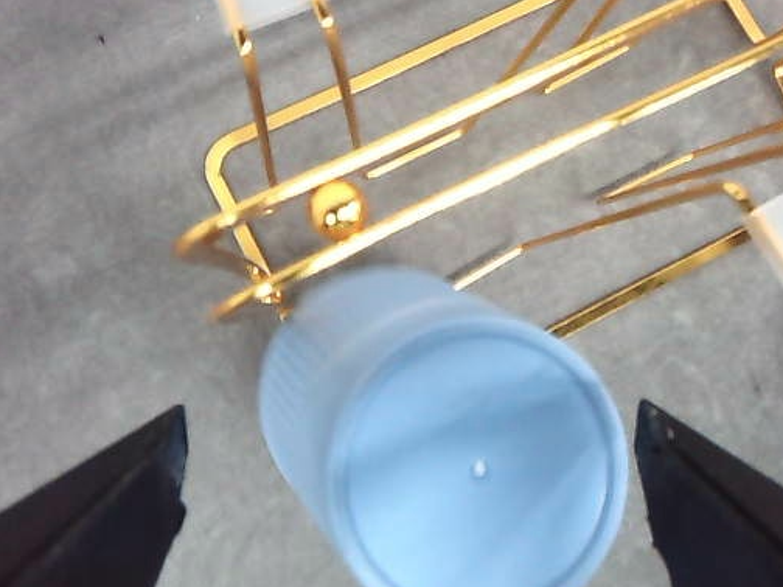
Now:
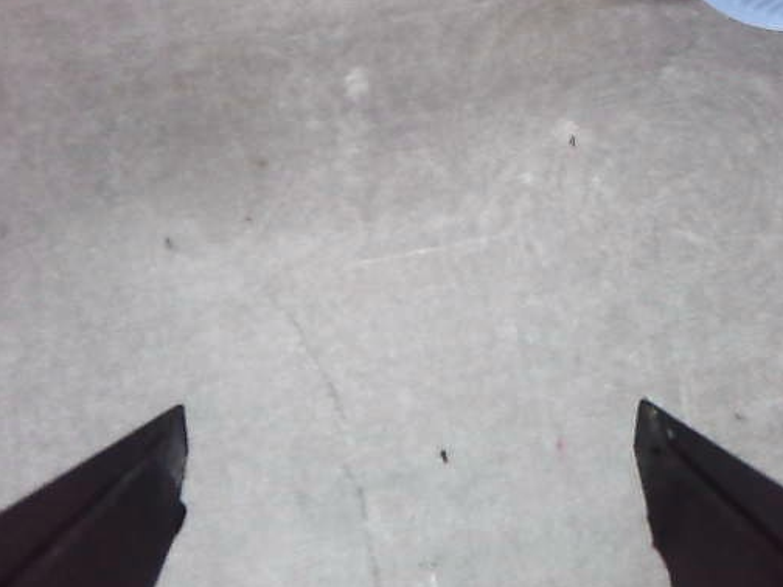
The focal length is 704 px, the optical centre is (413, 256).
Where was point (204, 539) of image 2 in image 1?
out of view
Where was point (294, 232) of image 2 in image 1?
out of view
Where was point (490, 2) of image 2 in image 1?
[219, 526]
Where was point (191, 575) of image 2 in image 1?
out of view
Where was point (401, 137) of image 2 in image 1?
out of view
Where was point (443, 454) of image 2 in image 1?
out of view
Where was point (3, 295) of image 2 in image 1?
out of view
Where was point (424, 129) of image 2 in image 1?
out of view
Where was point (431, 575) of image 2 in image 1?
out of view
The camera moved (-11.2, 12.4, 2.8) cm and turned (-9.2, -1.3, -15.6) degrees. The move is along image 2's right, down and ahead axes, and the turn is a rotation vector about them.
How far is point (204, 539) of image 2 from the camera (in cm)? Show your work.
In image 1: out of view, so can't triangulate
Estimated depth ≈ 25.4 cm
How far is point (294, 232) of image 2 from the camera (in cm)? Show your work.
In image 1: out of view, so can't triangulate
Estimated depth ≈ 24.9 cm
